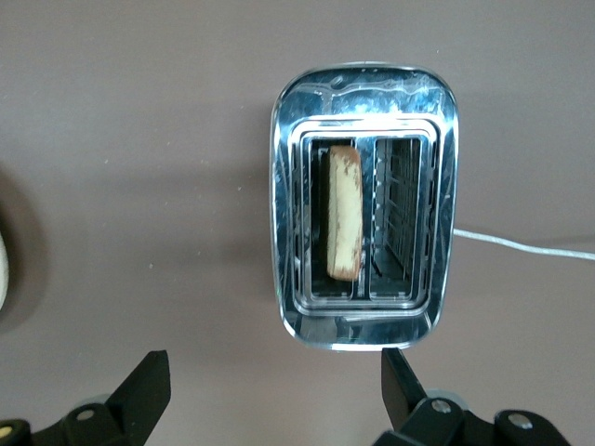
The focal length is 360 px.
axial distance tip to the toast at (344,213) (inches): 4
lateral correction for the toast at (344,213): right
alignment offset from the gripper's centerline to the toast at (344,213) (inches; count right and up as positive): [2, 2]
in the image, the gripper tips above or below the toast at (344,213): below
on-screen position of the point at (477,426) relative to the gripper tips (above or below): below
